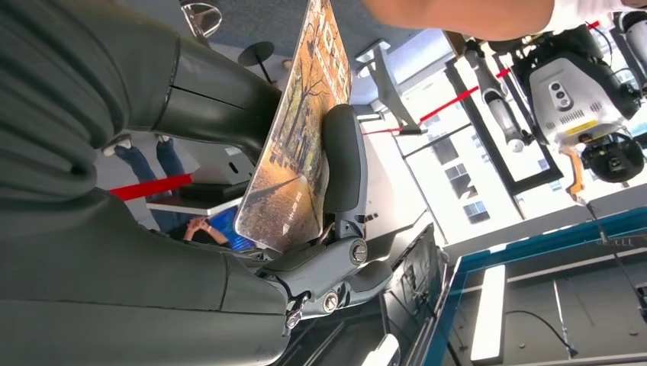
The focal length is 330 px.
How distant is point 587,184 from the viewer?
148.1cm

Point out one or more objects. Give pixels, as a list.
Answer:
- thin picture-printed card [294, 146]

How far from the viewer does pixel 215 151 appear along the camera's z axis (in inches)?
43.30

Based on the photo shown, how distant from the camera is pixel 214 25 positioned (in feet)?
6.071

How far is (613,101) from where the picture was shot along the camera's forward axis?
1.332 m

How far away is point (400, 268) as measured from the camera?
2664mm
